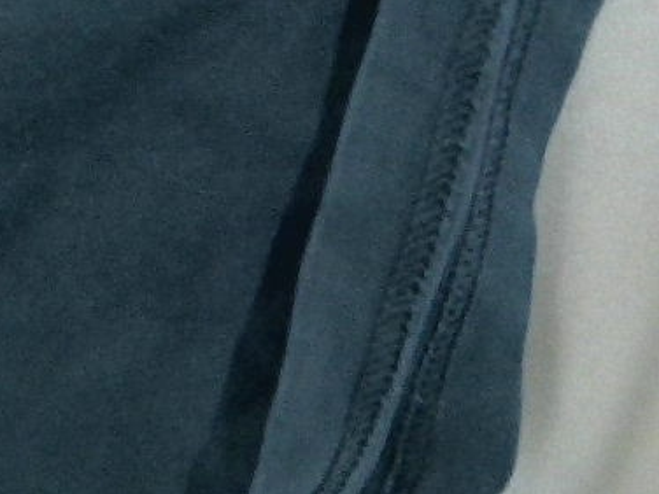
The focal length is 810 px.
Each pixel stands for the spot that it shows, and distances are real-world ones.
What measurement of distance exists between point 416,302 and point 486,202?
22 mm

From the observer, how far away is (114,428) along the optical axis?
0.502 feet

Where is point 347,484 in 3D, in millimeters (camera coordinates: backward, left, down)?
(-152, -3, 45)

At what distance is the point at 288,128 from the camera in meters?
0.15

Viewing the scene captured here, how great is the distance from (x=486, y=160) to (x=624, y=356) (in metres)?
0.06

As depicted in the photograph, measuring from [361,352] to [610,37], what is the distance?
0.08 metres

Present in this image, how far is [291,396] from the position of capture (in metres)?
0.15

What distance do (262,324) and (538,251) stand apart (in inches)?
2.38

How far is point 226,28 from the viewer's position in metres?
0.15

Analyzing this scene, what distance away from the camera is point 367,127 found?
0.15 meters

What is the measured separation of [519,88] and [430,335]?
0.158ft

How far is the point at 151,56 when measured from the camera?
0.476 feet

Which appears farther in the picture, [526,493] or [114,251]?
[526,493]

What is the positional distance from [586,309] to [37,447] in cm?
11.5

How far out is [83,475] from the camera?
15.3 centimetres

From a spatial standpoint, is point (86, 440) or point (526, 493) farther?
point (526, 493)

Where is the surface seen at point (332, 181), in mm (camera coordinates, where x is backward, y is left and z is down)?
(-149, 0, -12)

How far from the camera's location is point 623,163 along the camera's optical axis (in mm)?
172

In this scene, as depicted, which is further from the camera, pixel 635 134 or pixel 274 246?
pixel 635 134

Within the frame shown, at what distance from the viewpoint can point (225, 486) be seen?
0.518ft

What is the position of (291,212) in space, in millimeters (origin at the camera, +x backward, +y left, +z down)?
(-150, 7, -6)
